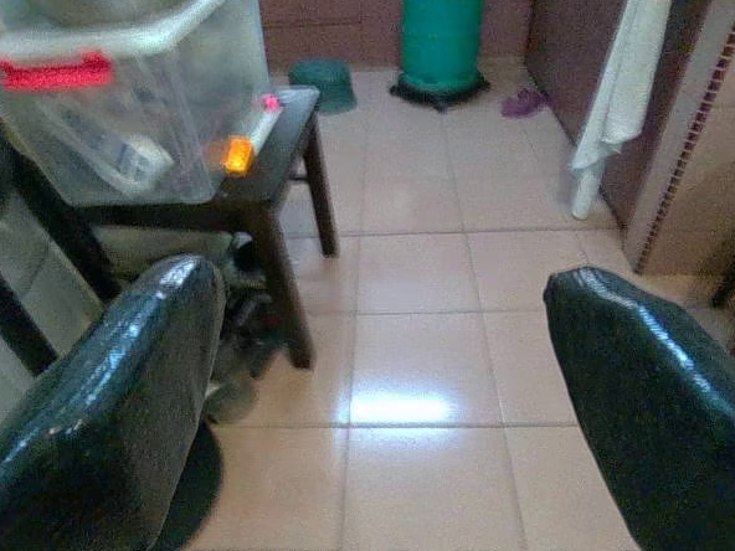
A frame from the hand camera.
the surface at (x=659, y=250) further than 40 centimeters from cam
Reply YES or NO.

YES.

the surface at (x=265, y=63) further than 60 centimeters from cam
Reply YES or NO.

YES.

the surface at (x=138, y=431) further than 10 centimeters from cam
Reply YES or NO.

NO.

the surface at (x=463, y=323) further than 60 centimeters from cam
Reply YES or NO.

YES.

